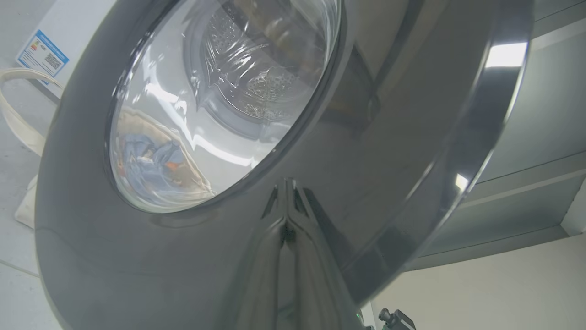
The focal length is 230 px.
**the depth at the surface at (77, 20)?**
Somewhere near 377 millimetres.

